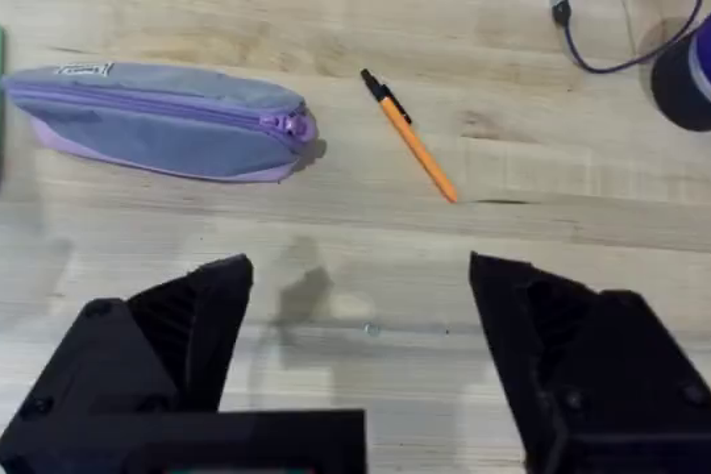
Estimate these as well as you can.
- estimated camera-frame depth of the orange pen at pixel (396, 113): 17 in.
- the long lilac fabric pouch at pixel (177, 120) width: 3 in.
